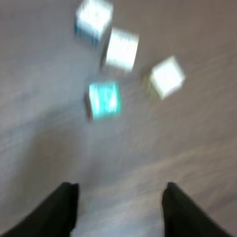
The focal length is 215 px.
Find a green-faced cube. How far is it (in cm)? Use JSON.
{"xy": [104, 99], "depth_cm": 21.8}
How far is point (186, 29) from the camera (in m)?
0.28
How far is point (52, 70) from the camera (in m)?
0.24
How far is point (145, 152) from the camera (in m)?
0.26
